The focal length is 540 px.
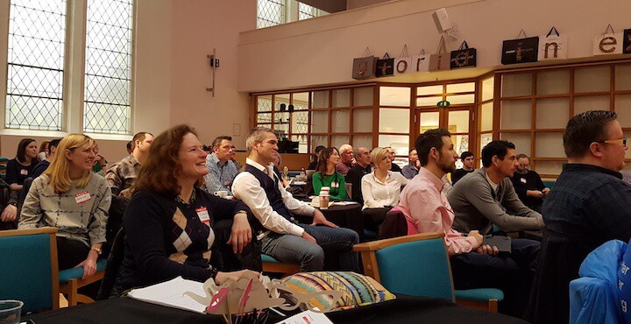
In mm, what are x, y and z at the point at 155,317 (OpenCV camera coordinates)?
(-391, 380, 1313)

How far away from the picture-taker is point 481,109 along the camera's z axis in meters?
9.98

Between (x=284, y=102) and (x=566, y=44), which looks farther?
(x=284, y=102)

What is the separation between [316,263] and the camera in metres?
3.42

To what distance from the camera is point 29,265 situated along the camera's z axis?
1.96 metres

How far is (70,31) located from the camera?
10680 mm

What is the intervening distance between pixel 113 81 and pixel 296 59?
3.93m

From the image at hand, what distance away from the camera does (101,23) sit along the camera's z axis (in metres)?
11.1

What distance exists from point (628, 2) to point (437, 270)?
7521mm

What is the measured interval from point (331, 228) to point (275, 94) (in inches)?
349

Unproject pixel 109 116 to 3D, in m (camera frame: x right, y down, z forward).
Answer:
(-4.34, -0.97, 11.35)

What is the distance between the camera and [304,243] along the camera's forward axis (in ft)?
11.5

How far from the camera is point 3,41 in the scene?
31.0 ft

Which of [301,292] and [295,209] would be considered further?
[295,209]

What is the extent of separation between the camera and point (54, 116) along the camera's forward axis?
1055cm

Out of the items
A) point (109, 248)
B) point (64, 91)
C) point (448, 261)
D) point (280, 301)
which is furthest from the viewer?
point (64, 91)

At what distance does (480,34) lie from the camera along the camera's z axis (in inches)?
358

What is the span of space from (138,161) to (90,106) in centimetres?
691

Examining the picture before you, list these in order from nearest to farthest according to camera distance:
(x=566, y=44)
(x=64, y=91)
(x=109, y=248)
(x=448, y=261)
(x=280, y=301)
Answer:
(x=280, y=301), (x=448, y=261), (x=109, y=248), (x=566, y=44), (x=64, y=91)

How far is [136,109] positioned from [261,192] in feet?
29.4

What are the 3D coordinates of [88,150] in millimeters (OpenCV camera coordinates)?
(-1410, -74, 3344)

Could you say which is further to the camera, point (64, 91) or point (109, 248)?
point (64, 91)

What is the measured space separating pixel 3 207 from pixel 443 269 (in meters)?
5.00
